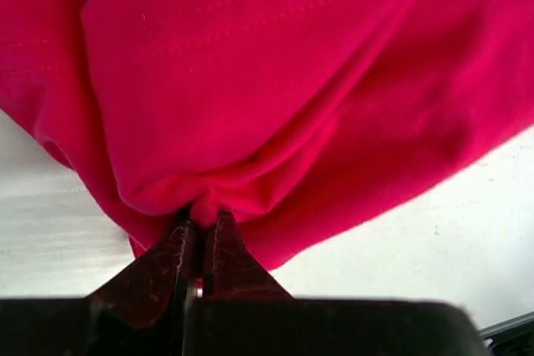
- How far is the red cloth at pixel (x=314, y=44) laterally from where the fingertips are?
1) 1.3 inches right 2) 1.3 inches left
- 1) 1.3 inches right
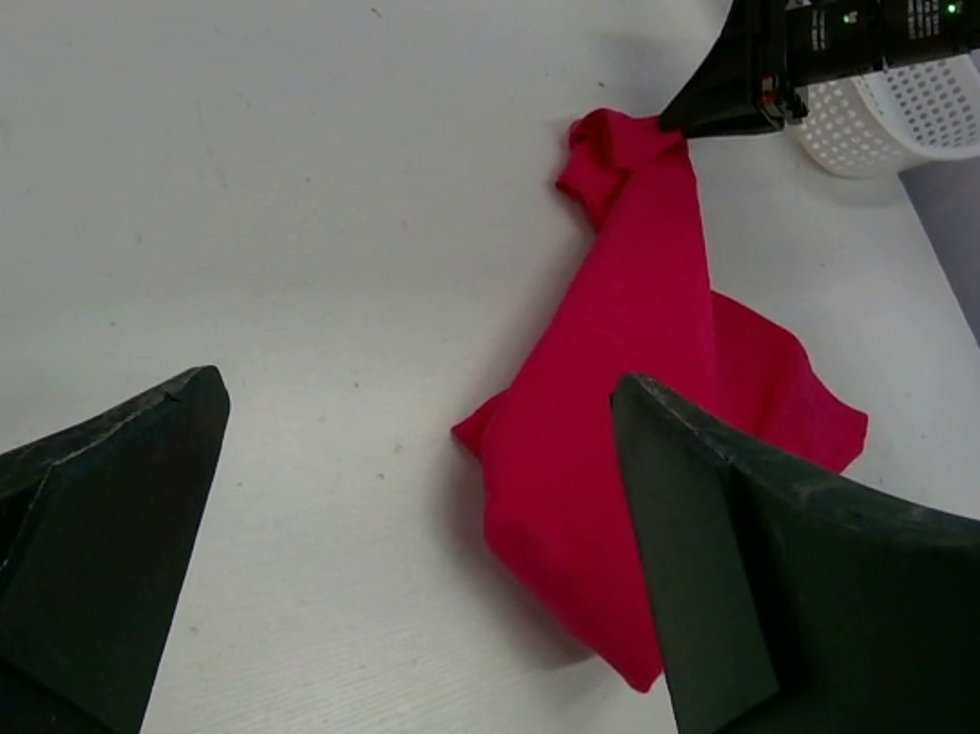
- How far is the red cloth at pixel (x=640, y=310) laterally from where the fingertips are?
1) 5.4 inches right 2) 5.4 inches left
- 1) 5.4 inches right
